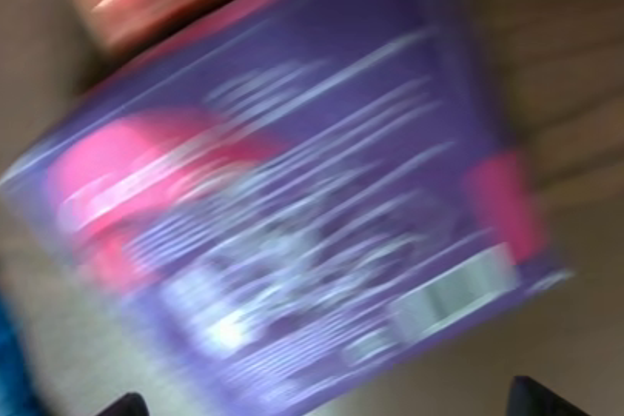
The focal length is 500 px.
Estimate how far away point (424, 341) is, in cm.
16.0
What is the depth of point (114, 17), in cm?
13.6
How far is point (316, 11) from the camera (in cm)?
12.4
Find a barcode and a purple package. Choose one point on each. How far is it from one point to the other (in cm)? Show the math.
Barcode: pixel (478, 282), depth ≈ 15.4 cm
Purple package: pixel (273, 185), depth ≈ 13.5 cm
Offset across the image ≈ 6.8 cm
Depth offset = 15.4 − 13.5 = 1.9 cm
Straight-line distance = √(offset across the image² + depth offset²) = √(6.8² + 1.9²) = 7.1 cm
